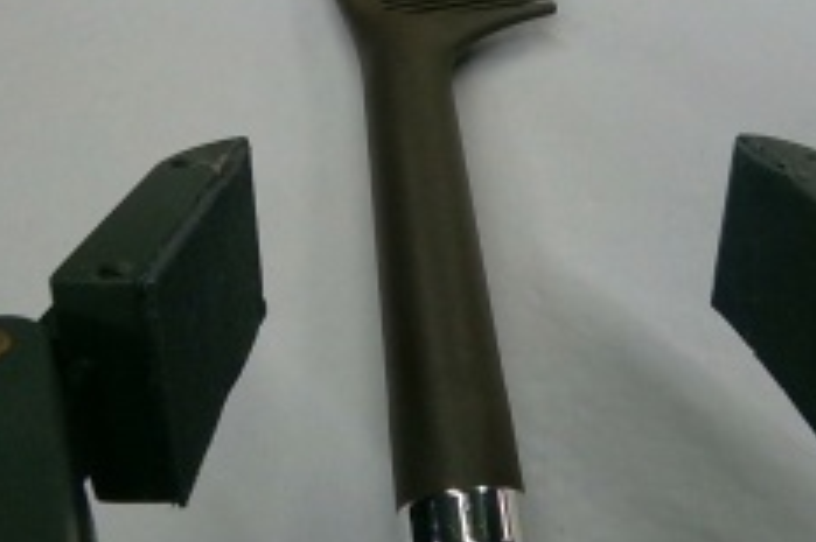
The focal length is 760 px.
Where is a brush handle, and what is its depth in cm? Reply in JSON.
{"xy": [446, 379], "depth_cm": 11.8}
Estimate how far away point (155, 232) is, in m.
0.077
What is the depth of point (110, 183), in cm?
17.4
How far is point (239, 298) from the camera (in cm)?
9.4
